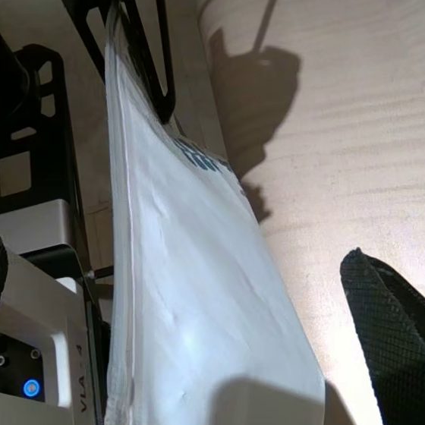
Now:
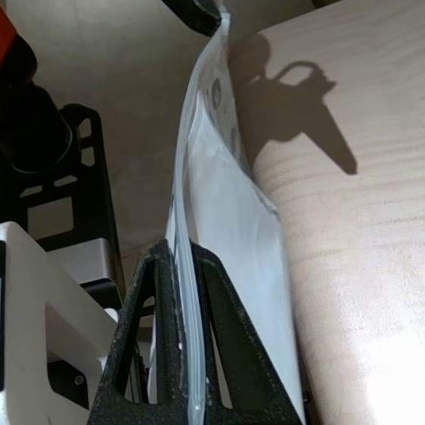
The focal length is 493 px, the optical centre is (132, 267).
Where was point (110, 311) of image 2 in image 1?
[65, 281]
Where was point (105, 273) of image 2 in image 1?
[63, 238]
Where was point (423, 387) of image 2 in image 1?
hidden
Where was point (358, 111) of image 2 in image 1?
[342, 58]
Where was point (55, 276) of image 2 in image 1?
out of view
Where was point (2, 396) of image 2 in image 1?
out of view
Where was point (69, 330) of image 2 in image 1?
[9, 311]
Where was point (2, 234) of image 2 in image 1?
out of view
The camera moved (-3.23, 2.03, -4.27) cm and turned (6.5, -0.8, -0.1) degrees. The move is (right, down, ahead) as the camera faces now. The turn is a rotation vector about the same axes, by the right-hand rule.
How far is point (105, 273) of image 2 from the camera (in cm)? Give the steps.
Match in image 1: (63, 238)
Lens distortion: small
With the camera's turn undone = (63, 238) rotated by (-6.5, 0.8, 0.1) degrees = (70, 294)
Parallax in x = 70 − 105 = -35 px
Pixels from centre = 70 − 132 = -62 px
Depth = (focal length × move right − pixels from centre × move ahead) ÷ parallax = (493 × (-3.23) − (-62) × (-4.27)) ÷ (-35) = (-1592.39 − 264.74) ÷ (-35) = -1857.13 ÷ (-35) = 53.1 cm
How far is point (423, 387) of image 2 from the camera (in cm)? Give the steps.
Match in image 1: hidden, so can't triangulate
Depth by eye ≈ 30.1 cm
